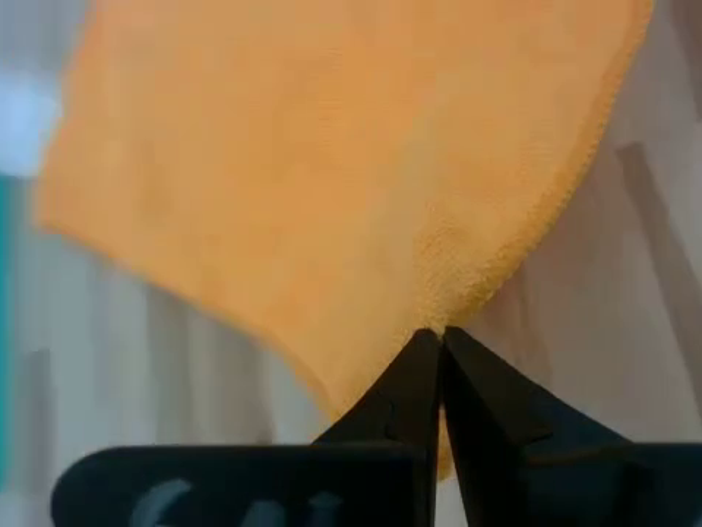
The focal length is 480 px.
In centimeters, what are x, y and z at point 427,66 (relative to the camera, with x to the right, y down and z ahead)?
(3.2, -8.2, 19.7)

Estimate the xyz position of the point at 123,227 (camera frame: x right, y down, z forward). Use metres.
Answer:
(-0.133, -0.021, 0.291)

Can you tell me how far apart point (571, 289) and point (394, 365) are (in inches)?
4.54

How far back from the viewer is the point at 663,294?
156mm

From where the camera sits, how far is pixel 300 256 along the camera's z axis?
22.1 centimetres

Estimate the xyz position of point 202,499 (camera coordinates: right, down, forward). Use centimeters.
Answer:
(-1.1, 1.8, 3.7)

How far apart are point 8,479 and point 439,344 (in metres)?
0.359

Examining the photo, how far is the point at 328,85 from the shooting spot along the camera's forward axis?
0.225 m

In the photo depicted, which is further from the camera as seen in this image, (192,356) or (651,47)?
(192,356)

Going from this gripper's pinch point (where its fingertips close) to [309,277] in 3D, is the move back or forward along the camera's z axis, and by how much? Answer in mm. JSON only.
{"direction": "forward", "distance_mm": 109}

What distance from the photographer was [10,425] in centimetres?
33.6

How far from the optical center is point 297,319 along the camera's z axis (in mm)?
217

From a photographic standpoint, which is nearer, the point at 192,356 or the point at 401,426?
the point at 401,426

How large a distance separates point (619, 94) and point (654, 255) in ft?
0.209

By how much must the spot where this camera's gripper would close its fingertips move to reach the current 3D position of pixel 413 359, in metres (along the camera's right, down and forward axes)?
(-0.008, -0.003, -0.021)

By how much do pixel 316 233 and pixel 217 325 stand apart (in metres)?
0.082

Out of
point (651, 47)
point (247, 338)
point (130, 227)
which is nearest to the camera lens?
point (651, 47)

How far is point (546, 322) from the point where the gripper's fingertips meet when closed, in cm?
8.6

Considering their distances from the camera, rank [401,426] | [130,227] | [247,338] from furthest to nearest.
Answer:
[130,227] > [247,338] > [401,426]

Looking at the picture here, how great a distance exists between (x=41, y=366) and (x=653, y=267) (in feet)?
1.184

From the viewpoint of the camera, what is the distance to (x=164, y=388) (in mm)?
270

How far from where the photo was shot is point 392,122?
0.203 meters

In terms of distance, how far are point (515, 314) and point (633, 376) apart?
4.7 centimetres

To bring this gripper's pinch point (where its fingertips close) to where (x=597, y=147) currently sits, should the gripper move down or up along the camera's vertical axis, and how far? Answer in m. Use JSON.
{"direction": "up", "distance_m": 0.065}

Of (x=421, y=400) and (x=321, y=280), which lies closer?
(x=421, y=400)

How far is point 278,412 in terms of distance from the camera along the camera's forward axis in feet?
0.753

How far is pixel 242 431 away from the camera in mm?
239
